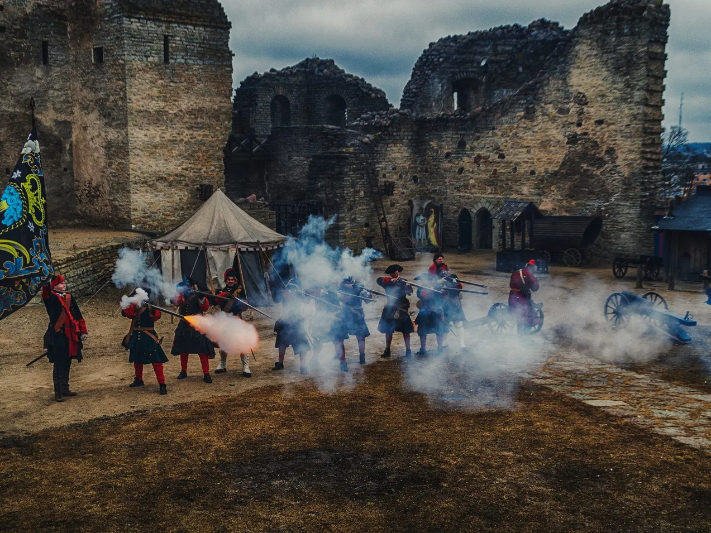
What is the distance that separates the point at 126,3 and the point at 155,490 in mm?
14716

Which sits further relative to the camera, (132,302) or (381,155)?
(381,155)

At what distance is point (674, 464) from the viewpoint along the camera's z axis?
24.3 feet

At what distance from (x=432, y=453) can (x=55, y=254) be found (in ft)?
35.1

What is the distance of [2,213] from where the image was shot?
953cm

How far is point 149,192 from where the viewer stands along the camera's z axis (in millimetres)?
19617

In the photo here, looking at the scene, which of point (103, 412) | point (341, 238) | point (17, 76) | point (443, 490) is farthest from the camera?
point (341, 238)

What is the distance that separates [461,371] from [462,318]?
189cm

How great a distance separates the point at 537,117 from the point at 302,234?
731 centimetres

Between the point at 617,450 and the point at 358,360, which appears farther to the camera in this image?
the point at 358,360

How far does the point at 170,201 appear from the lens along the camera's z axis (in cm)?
1989

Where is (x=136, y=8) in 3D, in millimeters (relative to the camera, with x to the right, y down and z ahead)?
(-5124, -6039, 18819)

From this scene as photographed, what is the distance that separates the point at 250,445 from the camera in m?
7.95

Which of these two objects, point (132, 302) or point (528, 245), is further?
point (528, 245)

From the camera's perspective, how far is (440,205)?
24.4 m

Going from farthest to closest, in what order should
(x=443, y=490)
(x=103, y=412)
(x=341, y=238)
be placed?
(x=341, y=238)
(x=103, y=412)
(x=443, y=490)

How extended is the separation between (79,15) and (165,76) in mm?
2573

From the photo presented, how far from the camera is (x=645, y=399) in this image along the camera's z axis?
9507 millimetres

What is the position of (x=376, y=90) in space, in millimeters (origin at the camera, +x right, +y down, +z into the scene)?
(704, -6003, 27579)

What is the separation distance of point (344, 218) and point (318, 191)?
3.53 ft

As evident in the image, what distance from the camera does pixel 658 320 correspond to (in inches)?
512

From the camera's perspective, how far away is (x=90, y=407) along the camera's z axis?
9260 mm

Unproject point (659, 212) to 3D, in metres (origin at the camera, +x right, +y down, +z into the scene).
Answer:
(8.23, -1.47, 22.04)
